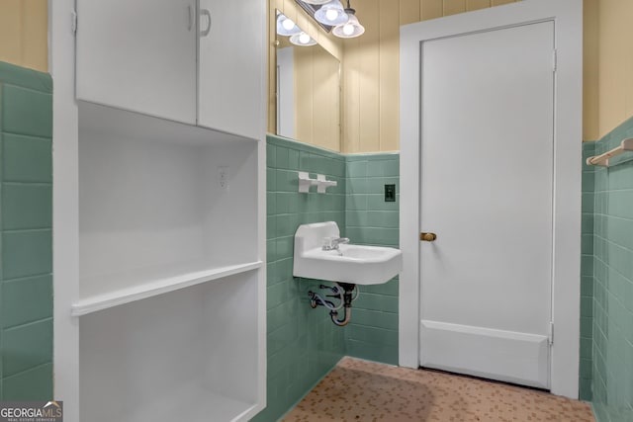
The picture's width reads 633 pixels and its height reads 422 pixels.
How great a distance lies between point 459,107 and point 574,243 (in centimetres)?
102

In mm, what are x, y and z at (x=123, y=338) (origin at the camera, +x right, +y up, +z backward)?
(-754, -497, -1453)

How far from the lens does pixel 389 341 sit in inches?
99.3

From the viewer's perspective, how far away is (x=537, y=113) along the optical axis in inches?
83.8

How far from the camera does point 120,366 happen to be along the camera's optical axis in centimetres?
144

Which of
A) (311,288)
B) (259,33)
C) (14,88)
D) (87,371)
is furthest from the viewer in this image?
(311,288)

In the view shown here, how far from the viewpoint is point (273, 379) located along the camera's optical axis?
1804 millimetres

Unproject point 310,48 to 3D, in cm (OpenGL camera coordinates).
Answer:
(-4, 98, -226)

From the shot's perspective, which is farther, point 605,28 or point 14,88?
point 605,28

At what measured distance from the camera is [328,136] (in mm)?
2469

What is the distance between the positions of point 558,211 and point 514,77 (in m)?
0.81

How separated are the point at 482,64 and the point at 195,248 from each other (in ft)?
6.44

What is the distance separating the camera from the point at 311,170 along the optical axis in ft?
7.01

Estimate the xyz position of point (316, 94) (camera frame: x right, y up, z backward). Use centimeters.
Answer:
(0, 74, -237)

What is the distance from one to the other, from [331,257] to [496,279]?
1.09m

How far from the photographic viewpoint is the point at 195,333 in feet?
5.80

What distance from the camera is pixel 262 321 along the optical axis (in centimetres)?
169

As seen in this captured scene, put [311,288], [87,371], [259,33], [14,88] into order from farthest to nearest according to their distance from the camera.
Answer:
[311,288] > [259,33] > [87,371] > [14,88]

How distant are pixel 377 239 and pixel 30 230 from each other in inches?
79.0

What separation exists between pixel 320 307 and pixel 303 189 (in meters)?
0.77

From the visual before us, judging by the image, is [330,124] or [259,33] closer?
[259,33]

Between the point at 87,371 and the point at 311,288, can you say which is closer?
the point at 87,371

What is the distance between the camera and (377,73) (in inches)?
100
